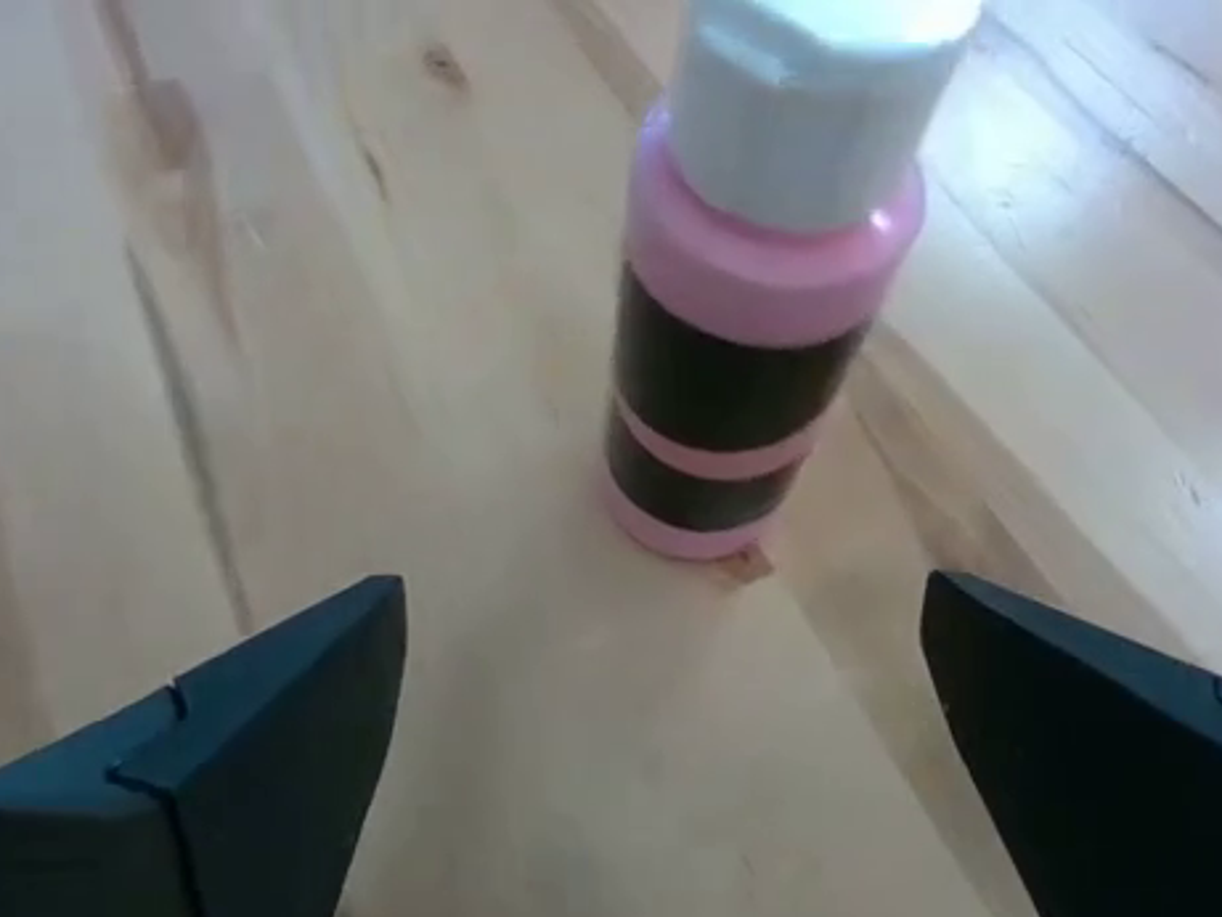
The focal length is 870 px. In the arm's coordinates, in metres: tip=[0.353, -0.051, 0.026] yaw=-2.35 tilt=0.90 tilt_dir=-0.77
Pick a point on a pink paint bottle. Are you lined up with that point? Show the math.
Pink paint bottle: pixel (770, 319)
Where the gripper would land if it went straight down: (669, 702)
Error right in the image ≈ 0.008 m
Error up in the image ≈ 0.022 m
Image right, in the arm's axes = (cos(yaw), sin(yaw)) = (cos(-2.35), sin(-2.35)) = (-0.703, -0.711)
Image up, in the arm's axes = (-sin(yaw), cos(yaw)) = (0.711, -0.703)
Move = error right × image right + error up × image up = 0.008 × (-0.703, -0.711) + 0.022 × (0.711, -0.703) = (0.010, -0.021) m
Goal = tip + move = (0.353, -0.051) + (0.010, -0.021) = (0.363, -0.072) m
Distance to move = √(0.010² + (-0.021)²) = 0.023 m
Lined up (within 0.02 m)? 0.023 ≥ 0.02, so no
